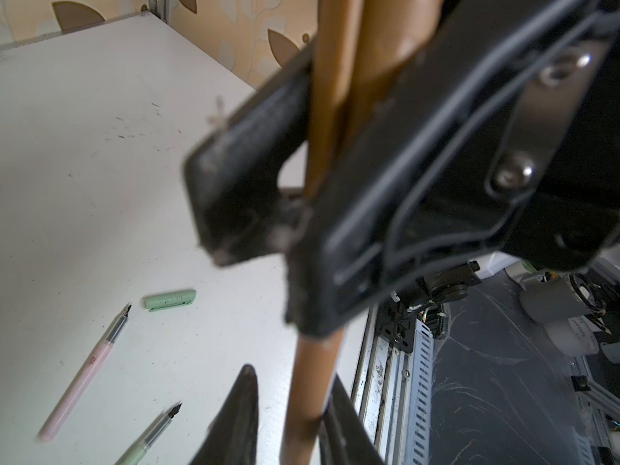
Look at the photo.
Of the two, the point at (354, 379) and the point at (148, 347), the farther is the point at (354, 379).
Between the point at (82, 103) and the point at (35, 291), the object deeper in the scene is the point at (82, 103).
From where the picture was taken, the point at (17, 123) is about 12.8 inches away.
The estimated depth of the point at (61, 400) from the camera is 9.0 inches.
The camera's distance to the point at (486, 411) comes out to 18.2 inches.
